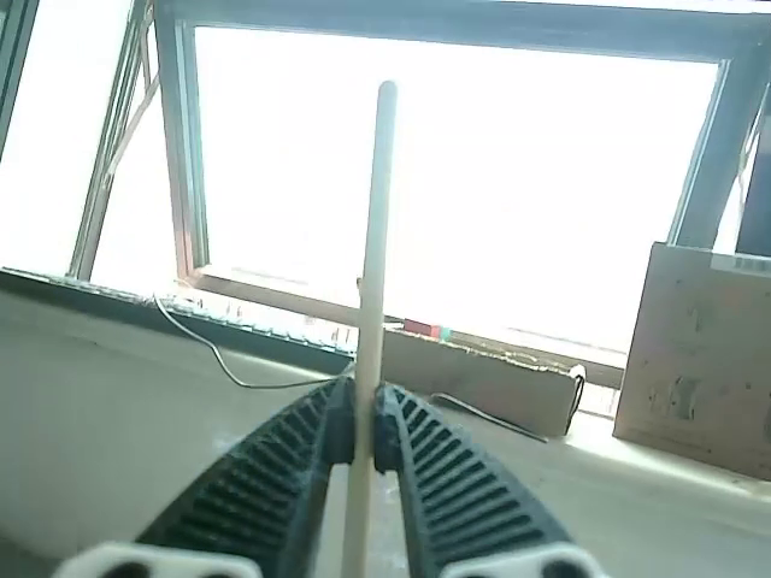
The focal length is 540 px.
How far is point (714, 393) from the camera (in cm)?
47.2
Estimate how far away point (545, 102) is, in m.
0.755
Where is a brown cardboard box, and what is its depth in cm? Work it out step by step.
Position in the image: (705, 360)
Endpoints: (691, 457), (719, 254)
Apparent span = sqrt((719 - 691)^2 + (457 - 254)^2) = 205 px
Real span: about 17.9 cm
Depth = focal length * real span / apparent span = 540 * 17.9 / 205 = 47.2 cm
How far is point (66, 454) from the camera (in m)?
0.593
